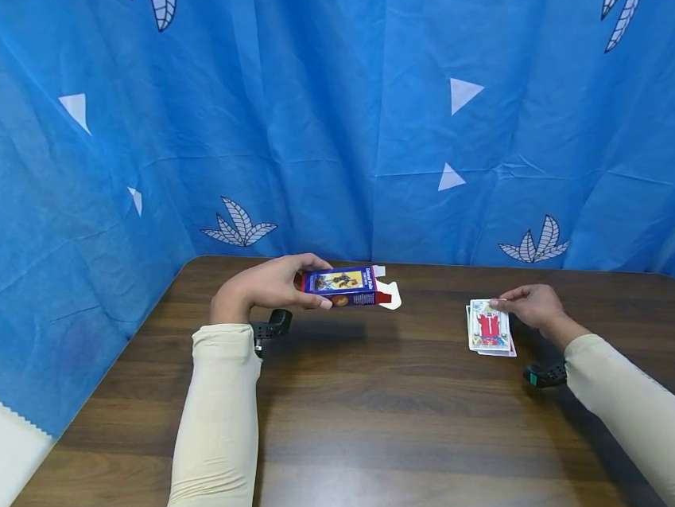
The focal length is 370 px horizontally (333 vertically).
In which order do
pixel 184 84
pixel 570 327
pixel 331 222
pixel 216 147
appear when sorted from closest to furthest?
pixel 570 327, pixel 184 84, pixel 216 147, pixel 331 222

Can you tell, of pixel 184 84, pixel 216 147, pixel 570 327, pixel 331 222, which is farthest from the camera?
pixel 331 222

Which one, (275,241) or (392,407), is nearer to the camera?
(392,407)

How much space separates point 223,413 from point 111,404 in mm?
235

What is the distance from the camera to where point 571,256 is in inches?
27.67

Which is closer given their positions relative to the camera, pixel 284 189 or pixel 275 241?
pixel 284 189

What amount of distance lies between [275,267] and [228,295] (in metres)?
0.072

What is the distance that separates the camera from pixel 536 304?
0.518 metres

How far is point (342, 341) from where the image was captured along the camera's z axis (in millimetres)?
585

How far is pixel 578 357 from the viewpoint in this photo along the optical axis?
427mm

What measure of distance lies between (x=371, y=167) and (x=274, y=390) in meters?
0.402

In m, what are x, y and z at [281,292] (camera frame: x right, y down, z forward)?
(-0.067, 0.052, 0.447)

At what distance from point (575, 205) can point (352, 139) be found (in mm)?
428

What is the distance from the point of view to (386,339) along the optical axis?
0.589 metres

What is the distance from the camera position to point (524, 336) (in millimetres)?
599

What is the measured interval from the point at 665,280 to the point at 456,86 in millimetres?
600

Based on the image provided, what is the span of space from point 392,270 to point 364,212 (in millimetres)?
141

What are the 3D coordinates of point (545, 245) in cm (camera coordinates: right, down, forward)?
(39.9, -1.8, 67.6)

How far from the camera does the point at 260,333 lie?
44.7cm

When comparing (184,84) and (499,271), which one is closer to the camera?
(184,84)

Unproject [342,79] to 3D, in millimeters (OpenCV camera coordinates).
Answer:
(8, -262, 507)

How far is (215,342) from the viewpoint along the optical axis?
0.404 m

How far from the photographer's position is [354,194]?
65.4 cm
